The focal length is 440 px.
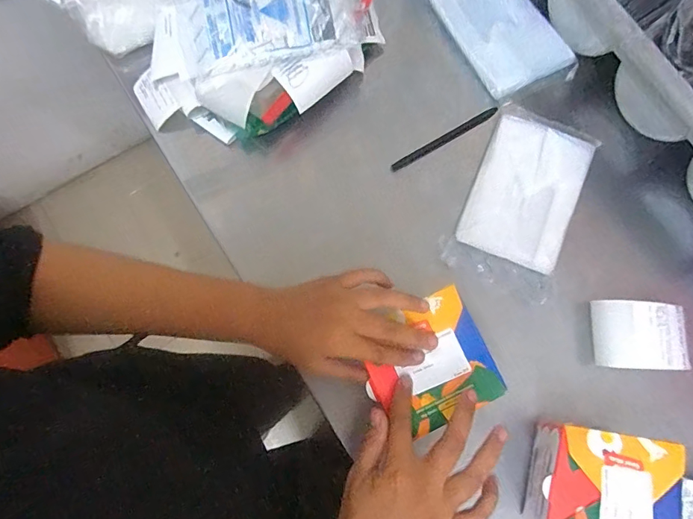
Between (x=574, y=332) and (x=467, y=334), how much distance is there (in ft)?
0.47

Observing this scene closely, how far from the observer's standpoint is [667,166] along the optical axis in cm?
48.5

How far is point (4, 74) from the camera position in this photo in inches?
35.78

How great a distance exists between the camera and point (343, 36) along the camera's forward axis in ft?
1.43

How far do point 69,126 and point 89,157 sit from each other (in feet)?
0.72

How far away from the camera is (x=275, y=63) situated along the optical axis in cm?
43.7

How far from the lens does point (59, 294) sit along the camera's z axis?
1.073 feet

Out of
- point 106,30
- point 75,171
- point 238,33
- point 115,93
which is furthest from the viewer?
point 75,171

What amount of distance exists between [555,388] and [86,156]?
137.2 cm

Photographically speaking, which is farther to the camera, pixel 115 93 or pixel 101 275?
pixel 115 93

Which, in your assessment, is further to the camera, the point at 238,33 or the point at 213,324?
the point at 238,33

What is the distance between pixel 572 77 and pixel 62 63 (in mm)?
986

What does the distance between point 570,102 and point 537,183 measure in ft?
0.38

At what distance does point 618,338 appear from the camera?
409 millimetres

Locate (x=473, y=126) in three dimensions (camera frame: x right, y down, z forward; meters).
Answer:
(0.138, -0.145, 0.482)

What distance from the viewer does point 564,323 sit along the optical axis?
1.472 ft

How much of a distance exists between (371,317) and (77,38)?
3.032 feet

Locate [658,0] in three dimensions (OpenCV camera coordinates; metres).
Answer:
(0.323, -0.269, 0.459)

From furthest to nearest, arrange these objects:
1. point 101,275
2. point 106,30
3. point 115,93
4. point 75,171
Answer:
point 75,171
point 115,93
point 106,30
point 101,275

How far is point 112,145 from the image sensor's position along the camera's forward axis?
52.02 inches

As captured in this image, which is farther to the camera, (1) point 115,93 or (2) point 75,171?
(2) point 75,171

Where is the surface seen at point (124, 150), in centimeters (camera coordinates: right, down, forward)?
(-69.1, -34.0, 137.8)

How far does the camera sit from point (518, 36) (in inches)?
19.35
